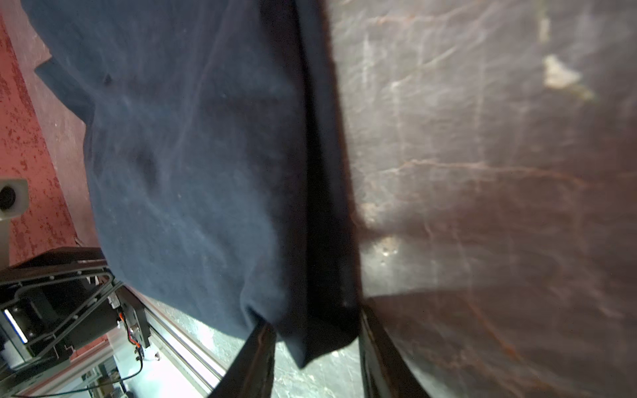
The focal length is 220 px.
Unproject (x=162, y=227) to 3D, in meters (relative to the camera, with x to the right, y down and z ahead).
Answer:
(-0.081, 0.017, 0.118)

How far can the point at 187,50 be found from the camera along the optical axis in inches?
3.48

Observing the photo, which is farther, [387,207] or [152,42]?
[152,42]

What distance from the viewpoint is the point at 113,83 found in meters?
0.131

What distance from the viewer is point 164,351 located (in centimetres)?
29.0

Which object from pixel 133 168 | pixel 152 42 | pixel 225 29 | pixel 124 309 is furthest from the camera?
pixel 124 309

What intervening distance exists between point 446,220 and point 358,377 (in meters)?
0.085

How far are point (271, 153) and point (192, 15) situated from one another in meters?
0.061

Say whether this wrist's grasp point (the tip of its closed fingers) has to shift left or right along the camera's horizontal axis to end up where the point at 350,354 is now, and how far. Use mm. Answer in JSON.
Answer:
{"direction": "right", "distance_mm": 18}

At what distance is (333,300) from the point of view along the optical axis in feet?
0.316

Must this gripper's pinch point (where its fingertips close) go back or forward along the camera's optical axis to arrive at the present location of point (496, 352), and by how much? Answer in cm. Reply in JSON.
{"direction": "back", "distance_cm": 2.5}

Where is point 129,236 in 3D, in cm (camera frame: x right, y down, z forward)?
(-12.5, 2.7, 15.0)

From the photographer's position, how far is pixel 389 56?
66 millimetres

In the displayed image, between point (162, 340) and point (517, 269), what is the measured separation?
1.229 feet

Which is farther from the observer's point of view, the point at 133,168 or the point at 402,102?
the point at 133,168

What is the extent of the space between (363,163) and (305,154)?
0.021 metres

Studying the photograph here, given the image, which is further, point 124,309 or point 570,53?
point 124,309

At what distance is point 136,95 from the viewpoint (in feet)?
0.377

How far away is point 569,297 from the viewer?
0.056m

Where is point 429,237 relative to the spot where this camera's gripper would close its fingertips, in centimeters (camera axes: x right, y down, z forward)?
(3.8, -3.7, -2.2)

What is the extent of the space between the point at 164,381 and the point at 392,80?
0.465 m

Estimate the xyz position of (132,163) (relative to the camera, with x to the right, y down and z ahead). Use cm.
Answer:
(-10.1, -1.6, 12.4)

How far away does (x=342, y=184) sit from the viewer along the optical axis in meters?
0.085

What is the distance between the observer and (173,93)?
9.8cm

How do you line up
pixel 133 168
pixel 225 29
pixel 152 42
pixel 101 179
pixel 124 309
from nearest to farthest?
pixel 225 29 → pixel 152 42 → pixel 133 168 → pixel 101 179 → pixel 124 309

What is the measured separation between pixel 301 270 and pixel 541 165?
0.250ft

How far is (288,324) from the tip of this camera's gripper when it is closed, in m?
0.013
